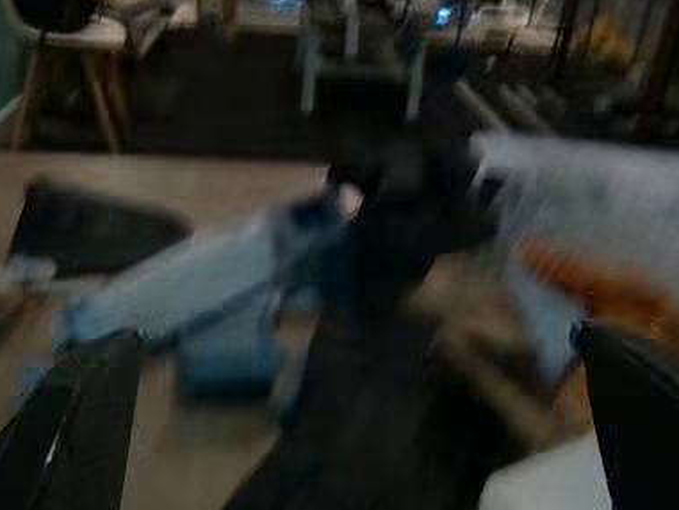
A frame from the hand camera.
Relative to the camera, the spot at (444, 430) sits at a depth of 28.1 centimeters.
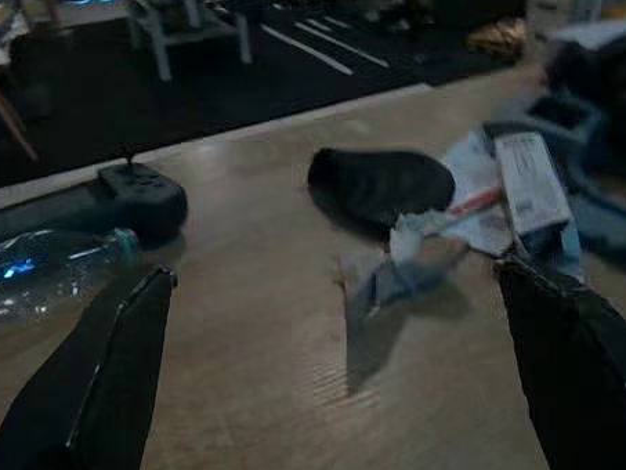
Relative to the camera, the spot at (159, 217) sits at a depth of 36.9 centimeters.
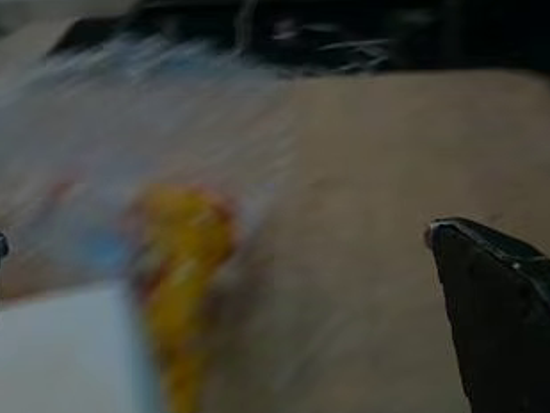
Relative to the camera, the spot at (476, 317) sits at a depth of 10.1 centimeters.
